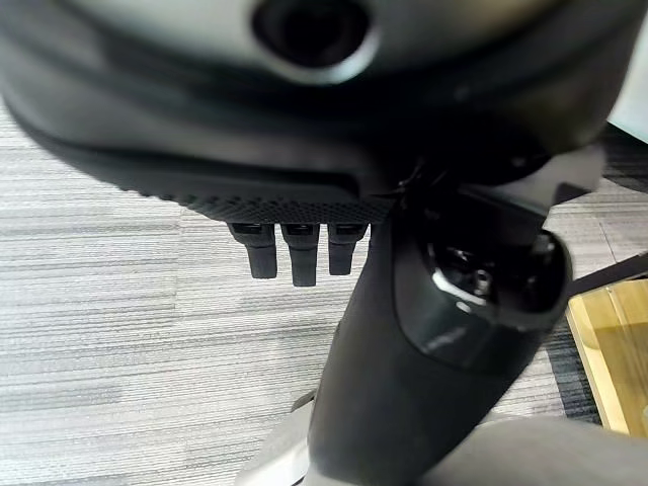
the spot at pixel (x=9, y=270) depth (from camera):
48.8 cm.
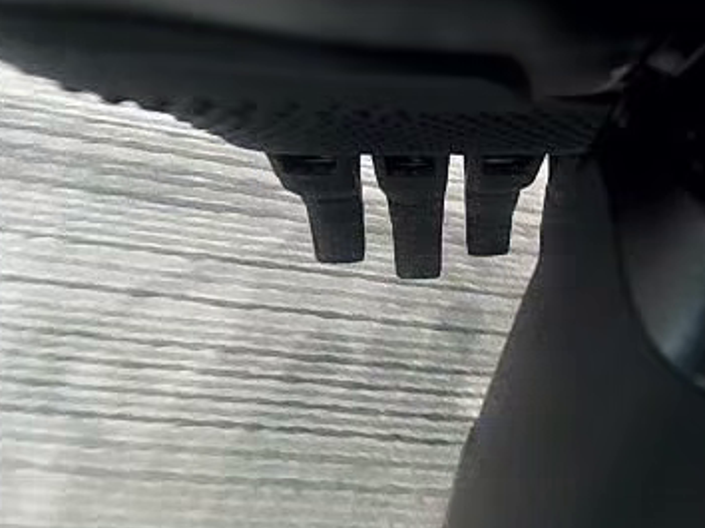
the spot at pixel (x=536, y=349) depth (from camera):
7.0 cm.
